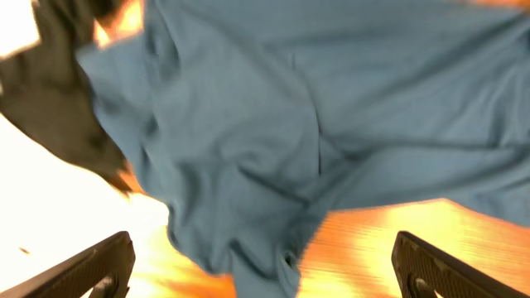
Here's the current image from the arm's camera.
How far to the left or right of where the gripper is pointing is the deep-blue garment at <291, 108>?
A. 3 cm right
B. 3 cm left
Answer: A.
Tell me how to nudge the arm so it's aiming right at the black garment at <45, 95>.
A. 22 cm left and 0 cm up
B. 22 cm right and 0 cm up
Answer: A.
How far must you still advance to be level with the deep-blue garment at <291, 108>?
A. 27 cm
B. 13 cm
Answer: A.
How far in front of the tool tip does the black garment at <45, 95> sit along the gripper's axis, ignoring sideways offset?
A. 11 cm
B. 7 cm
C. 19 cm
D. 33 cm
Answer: C.
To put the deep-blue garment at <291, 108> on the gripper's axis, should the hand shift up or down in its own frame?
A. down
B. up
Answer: A.
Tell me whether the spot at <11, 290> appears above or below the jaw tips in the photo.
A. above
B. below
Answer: B.
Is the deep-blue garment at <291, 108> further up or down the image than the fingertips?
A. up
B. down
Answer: A.
